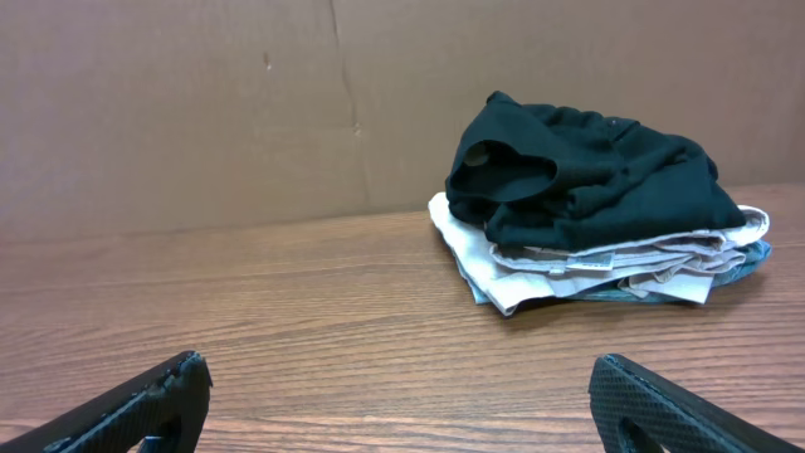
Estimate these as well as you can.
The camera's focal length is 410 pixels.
From the end effector fingertips to the black cloth near (574, 180) it is 0.30m.
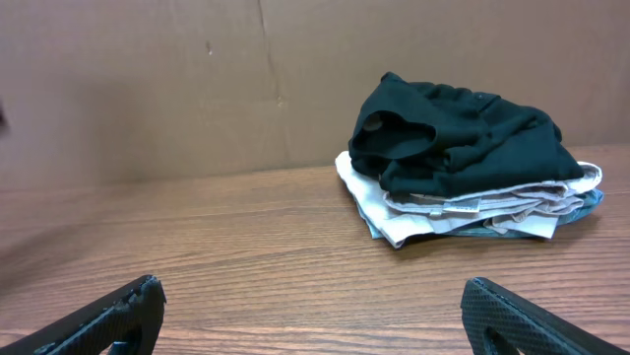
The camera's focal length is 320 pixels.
From the end effector fingertips to the black fabric near (449, 142) it is 0.29m.
